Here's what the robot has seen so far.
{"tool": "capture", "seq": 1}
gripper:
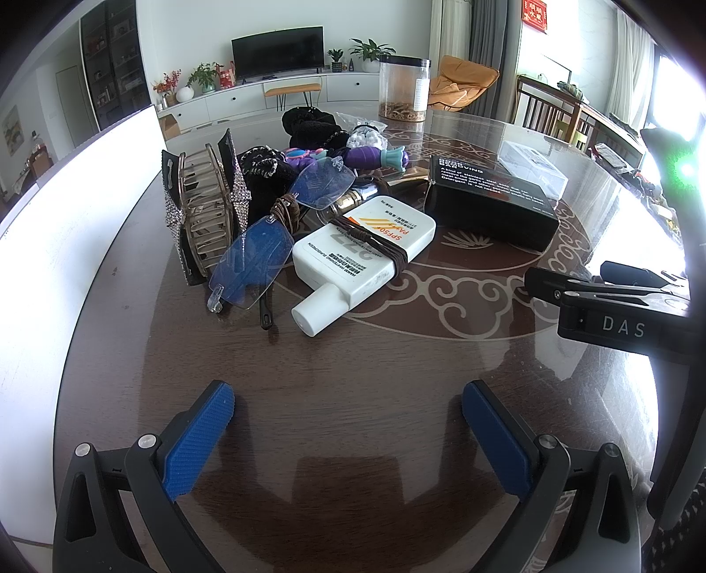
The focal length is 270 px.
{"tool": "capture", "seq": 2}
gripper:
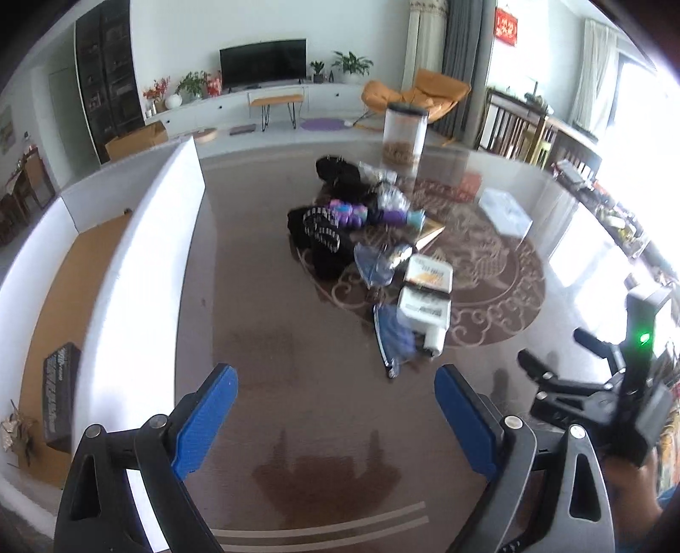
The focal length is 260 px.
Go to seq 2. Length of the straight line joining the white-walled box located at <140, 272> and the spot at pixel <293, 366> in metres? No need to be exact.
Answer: 0.15 m.
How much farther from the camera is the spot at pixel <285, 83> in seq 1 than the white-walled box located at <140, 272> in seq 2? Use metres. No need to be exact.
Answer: 1.74 m.
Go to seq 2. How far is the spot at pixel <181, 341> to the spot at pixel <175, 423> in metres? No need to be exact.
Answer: 0.18 m.
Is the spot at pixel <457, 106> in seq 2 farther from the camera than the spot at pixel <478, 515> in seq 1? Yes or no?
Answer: Yes.
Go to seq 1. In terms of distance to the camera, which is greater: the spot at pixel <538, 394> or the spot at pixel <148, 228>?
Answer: The spot at pixel <148, 228>.
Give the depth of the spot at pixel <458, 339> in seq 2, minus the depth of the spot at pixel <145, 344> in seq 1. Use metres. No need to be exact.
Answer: 0.10 m.
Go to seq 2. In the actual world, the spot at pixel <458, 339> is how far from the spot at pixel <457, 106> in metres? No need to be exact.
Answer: 2.75 m.
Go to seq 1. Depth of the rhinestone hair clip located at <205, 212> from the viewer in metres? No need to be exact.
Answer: 0.13 m.
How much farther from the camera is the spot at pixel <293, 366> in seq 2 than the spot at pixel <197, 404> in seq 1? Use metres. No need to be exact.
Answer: 0.12 m.
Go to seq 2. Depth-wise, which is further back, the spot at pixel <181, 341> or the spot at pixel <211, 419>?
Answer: The spot at pixel <181, 341>.
